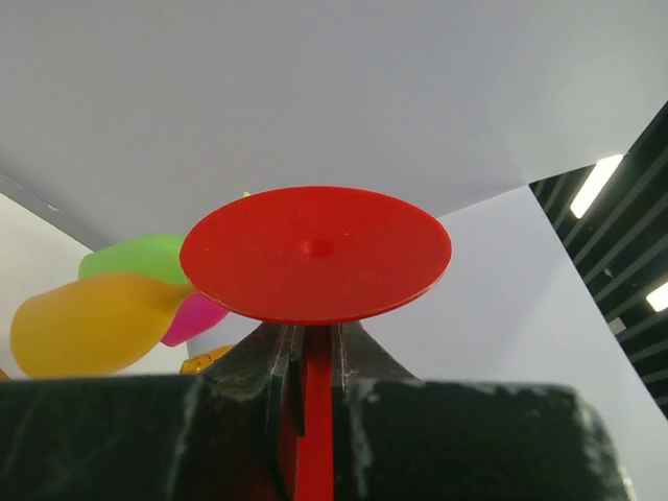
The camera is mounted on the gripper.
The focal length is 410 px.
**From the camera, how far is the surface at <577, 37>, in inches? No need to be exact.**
25 inches

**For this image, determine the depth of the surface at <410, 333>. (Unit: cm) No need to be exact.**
95 centimetres

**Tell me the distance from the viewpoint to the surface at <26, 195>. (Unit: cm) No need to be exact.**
60 centimetres

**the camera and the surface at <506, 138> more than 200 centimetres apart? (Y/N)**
N

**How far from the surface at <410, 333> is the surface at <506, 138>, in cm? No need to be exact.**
47 centimetres

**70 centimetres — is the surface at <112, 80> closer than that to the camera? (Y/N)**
Y

